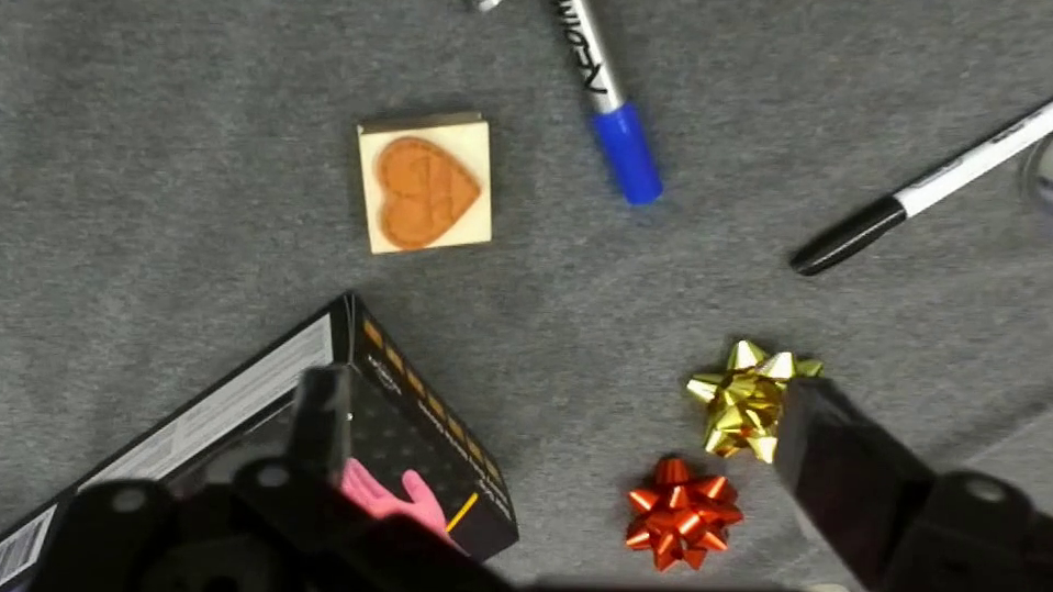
Question: How wide does the hand have to open to take the heart-printed block @ (427, 181)? Tell me briefly.
Answer: Best guess: 42 mm.

